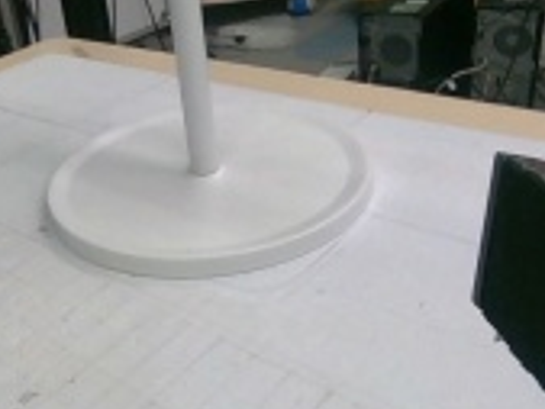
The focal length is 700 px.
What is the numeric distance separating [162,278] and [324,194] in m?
0.108

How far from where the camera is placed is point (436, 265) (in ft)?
1.221

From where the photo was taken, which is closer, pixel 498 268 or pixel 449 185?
pixel 498 268

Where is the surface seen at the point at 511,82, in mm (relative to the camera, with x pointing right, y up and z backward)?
(575, 305, -1842)

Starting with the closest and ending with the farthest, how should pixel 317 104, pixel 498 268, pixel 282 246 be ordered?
pixel 498 268 → pixel 282 246 → pixel 317 104

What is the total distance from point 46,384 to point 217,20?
3.080 m

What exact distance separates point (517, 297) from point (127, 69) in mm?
614

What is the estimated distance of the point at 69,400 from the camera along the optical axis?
0.299 meters

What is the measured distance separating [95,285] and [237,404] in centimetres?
11.7

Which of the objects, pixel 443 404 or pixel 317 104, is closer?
pixel 443 404

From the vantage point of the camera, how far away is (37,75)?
26.74 inches

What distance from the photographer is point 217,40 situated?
2990 millimetres

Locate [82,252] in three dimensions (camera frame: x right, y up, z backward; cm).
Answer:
(-10.9, -2.8, -39.1)

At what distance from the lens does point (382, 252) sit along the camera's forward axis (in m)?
0.386

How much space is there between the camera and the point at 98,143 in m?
0.501

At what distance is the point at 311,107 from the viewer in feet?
1.829

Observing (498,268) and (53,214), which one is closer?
(498,268)

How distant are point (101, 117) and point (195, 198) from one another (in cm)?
19.1

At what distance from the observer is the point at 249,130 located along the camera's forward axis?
1.645 ft

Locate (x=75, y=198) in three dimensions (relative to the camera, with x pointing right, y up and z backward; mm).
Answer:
(-125, 4, -432)

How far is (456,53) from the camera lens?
1.914 meters

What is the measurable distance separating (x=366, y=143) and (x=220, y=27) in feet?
9.066

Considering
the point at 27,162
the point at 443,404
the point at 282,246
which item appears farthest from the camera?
the point at 27,162
